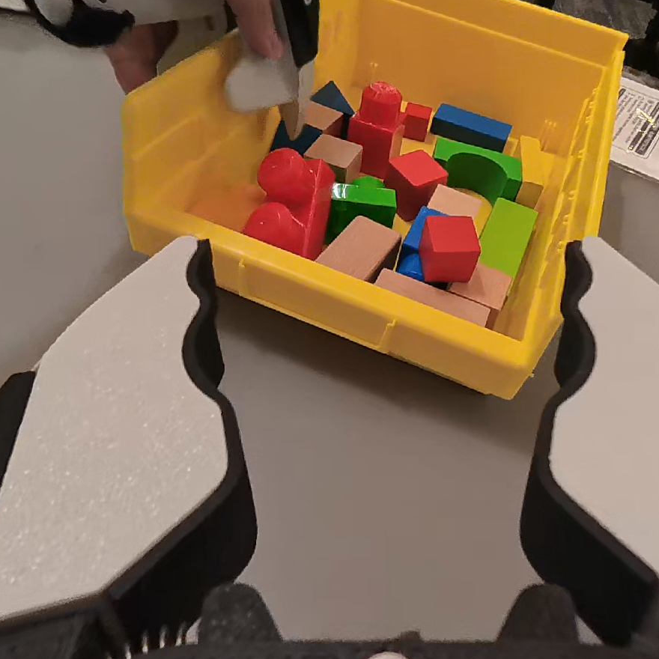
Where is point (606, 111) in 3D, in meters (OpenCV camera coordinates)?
(0.162, -0.128, 0.324)

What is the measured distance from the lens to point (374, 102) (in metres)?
0.376

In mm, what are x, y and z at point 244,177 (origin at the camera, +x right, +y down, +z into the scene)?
(-50, -96, 369)

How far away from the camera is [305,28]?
310mm

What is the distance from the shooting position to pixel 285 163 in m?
0.312

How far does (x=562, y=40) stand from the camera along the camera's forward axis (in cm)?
41.1

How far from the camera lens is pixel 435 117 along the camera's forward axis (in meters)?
0.452

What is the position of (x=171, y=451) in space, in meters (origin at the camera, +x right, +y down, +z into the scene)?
(-0.019, 0.014, 0.080)

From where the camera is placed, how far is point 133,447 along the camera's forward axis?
0.266ft

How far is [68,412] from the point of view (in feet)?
0.285

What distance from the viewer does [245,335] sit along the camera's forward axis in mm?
320

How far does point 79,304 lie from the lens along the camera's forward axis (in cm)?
32.2
